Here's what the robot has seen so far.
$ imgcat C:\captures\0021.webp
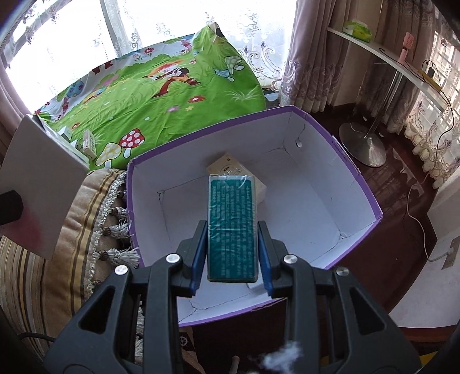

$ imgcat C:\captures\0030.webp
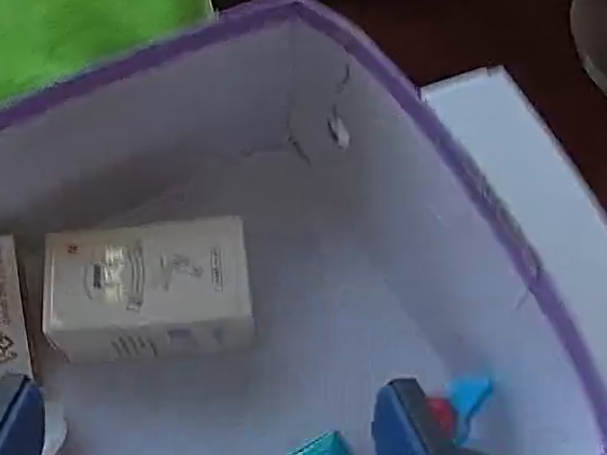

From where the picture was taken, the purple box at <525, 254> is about 22.3 cm away.
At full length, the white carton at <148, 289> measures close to 9.5 cm.
